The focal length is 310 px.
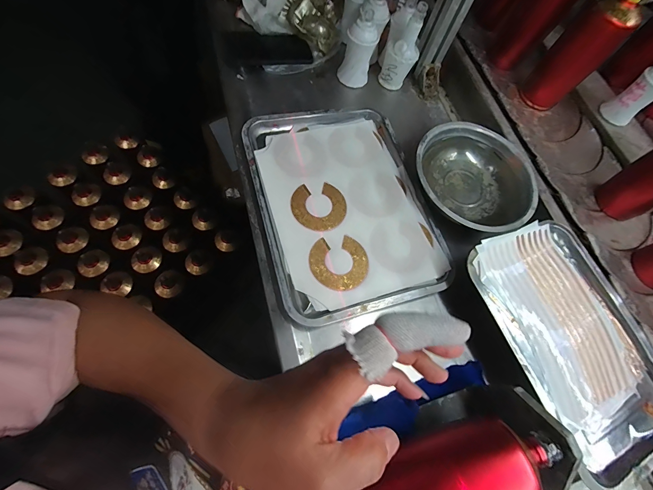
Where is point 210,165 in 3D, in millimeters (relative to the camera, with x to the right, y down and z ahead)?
(-351, -243, 927)

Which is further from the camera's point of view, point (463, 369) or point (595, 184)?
point (595, 184)

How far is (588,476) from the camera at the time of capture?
0.327 metres

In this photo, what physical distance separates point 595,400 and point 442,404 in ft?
0.617

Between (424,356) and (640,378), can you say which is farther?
(640,378)

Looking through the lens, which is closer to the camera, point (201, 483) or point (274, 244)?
point (201, 483)

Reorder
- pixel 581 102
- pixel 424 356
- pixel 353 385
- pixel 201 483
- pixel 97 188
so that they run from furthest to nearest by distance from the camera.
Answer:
pixel 97 188, pixel 581 102, pixel 201 483, pixel 424 356, pixel 353 385

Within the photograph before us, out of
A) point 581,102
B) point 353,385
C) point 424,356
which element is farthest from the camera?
point 581,102

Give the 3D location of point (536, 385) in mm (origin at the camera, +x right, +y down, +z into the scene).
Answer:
(245, 163, 359)

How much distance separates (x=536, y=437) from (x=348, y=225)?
32.1cm

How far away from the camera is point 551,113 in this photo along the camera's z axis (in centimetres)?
61.9

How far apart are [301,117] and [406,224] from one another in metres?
0.251

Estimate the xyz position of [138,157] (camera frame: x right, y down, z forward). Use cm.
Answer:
(-58.2, -27.0, 94.4)

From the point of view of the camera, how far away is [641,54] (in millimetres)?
632

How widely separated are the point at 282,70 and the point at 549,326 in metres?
0.602

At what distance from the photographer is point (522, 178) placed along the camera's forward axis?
516mm

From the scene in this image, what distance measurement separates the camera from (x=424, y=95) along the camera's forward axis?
61.4 centimetres

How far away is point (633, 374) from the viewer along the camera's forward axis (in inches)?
16.05

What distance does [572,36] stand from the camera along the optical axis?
1.735ft

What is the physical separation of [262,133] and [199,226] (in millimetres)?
470

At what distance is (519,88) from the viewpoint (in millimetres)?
627

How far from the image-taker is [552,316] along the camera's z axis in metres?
0.415

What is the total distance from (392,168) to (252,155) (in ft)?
0.752
